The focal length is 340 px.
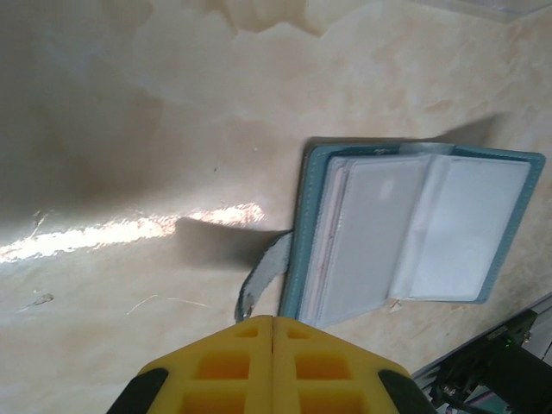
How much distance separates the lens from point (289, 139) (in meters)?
0.138

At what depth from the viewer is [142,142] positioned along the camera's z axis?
0.358ft

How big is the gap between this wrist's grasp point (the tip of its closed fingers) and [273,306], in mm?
81

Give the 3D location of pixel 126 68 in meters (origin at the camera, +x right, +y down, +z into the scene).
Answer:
(-0.042, -0.041, 0.098)

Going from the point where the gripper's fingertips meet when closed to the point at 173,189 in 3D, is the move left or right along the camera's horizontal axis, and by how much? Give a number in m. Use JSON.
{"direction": "left", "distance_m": 0.035}

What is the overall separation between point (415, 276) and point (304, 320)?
0.082 meters

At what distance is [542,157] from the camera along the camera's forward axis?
192 millimetres

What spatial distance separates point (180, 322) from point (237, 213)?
54 millimetres

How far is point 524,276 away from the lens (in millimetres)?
377

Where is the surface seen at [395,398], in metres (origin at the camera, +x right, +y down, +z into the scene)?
(0.021, 0.032, 0.057)

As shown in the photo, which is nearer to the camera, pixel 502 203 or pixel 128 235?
pixel 128 235

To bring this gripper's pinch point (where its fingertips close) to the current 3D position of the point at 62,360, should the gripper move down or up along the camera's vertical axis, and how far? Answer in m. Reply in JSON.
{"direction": "down", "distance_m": 0.022}

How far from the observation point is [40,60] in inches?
3.44

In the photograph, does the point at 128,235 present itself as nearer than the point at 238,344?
No

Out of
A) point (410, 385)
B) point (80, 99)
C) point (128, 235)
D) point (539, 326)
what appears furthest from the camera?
point (539, 326)

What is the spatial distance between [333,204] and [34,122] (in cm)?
11.4

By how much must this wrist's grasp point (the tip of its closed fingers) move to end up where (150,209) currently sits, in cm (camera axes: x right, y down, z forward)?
(-4.3, -3.5, 2.6)

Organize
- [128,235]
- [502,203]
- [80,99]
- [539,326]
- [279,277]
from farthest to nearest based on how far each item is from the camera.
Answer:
[539,326] → [502,203] → [279,277] → [128,235] → [80,99]

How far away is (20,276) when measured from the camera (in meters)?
0.106

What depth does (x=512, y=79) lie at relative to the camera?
20.5 cm

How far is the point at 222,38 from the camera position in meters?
0.109

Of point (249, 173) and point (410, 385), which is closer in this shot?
point (410, 385)

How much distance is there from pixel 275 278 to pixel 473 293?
0.145 metres

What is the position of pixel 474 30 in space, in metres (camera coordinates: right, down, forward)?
(0.103, -0.091, 0.169)

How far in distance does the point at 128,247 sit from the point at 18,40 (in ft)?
0.222

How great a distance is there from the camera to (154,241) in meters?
0.125

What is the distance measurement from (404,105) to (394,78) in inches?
0.66
